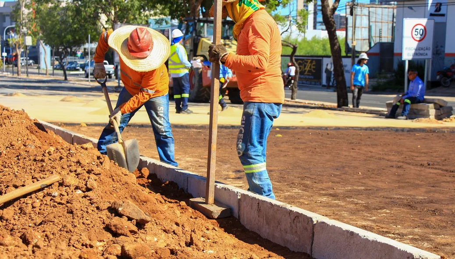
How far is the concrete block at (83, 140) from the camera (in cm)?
733.6
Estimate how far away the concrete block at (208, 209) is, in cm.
456.1
